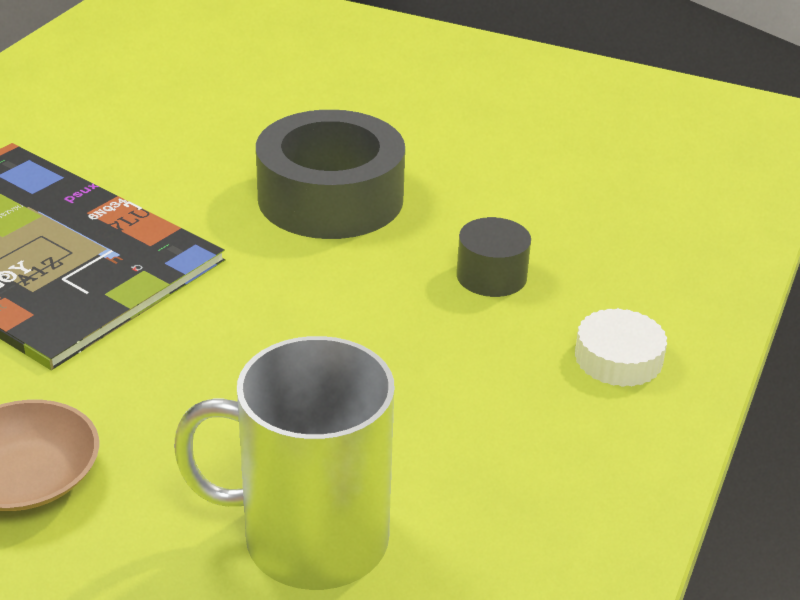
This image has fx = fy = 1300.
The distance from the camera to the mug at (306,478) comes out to 0.657 m.
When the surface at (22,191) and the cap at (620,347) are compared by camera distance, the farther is the surface at (22,191).
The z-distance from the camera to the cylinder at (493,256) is 0.908 m.
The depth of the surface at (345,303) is 0.916 m.
